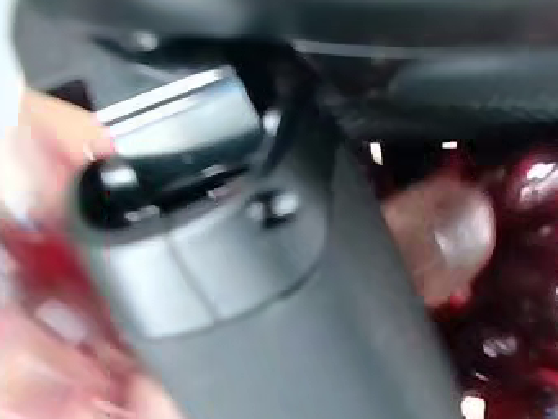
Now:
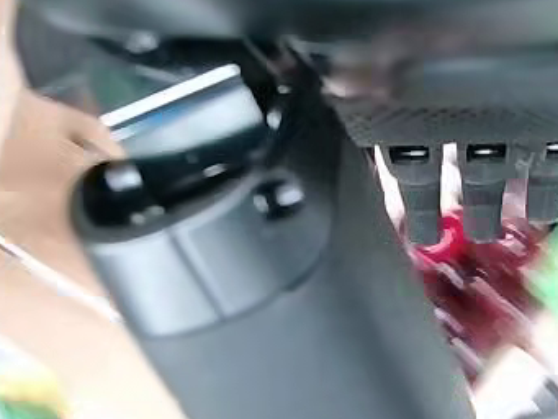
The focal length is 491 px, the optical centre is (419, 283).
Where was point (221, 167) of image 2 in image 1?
on the gripper
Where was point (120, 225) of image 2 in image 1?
on the gripper
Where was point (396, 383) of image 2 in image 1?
on the gripper
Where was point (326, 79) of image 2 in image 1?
on the gripper
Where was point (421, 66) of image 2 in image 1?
on the gripper
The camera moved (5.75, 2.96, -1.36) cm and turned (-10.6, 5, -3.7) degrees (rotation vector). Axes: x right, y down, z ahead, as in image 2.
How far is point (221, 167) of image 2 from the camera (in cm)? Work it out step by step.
Same point in image 1: it moves with the camera, so can't triangulate
Depth ≈ 5.2 cm
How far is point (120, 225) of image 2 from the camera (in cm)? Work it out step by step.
Same point in image 1: it moves with the camera, so can't triangulate
Depth ≈ 5.0 cm
